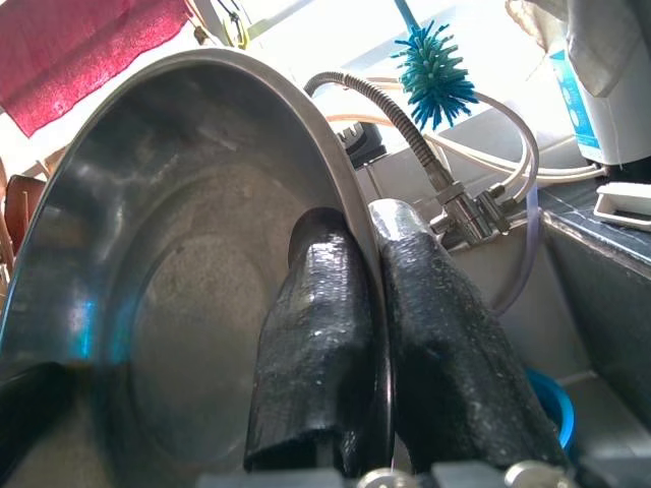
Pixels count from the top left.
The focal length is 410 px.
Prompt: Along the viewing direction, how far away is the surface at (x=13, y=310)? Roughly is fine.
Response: approximately 171 mm

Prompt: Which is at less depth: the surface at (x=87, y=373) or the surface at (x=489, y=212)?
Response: the surface at (x=87, y=373)

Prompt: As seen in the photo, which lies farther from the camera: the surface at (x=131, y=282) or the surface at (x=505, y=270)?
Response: the surface at (x=505, y=270)

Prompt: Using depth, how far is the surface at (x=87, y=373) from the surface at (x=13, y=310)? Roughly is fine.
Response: approximately 41 mm

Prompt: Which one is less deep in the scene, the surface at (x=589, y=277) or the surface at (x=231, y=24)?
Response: the surface at (x=589, y=277)

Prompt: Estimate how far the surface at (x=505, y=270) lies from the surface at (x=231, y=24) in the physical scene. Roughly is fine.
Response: approximately 472 mm

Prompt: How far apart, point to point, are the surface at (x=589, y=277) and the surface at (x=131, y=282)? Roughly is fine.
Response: approximately 374 mm

